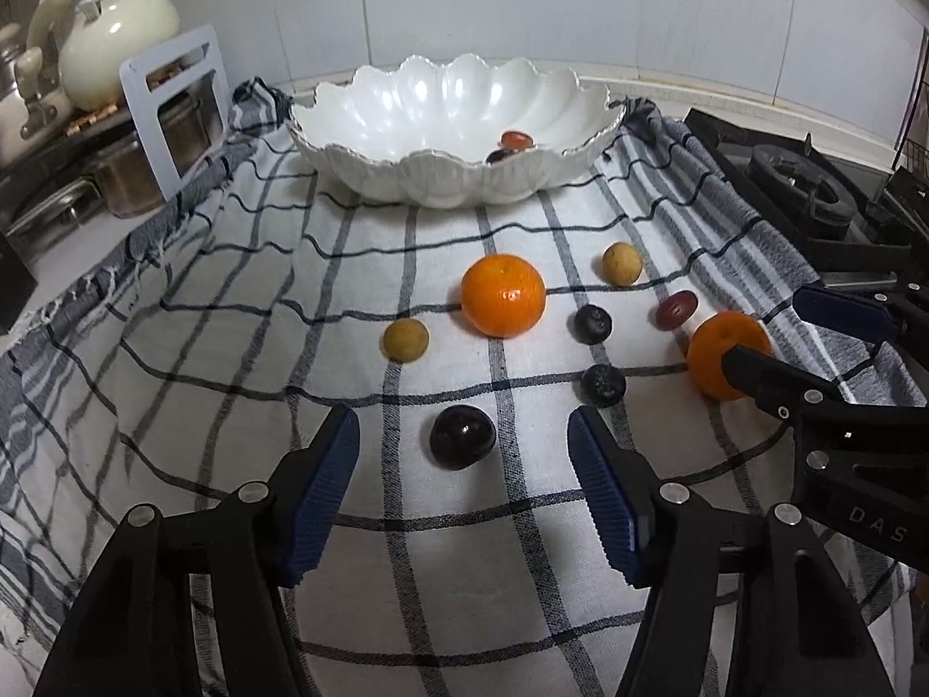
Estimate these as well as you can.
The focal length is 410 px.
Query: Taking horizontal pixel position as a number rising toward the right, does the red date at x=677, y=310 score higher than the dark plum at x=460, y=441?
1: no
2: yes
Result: 2
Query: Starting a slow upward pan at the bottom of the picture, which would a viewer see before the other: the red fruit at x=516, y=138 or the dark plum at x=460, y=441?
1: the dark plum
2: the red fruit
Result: 1
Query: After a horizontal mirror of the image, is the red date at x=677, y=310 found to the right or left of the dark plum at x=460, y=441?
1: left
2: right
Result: 1
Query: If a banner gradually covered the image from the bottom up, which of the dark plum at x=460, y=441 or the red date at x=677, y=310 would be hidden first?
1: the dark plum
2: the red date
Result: 1
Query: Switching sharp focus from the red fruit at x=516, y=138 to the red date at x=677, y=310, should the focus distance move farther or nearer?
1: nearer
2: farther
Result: 1
